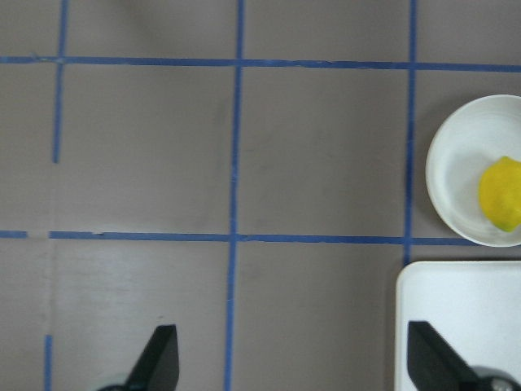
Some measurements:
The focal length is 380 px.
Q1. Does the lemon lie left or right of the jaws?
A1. right

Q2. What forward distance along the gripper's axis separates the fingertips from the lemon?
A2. 0.312m

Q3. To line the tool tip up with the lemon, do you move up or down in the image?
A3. up

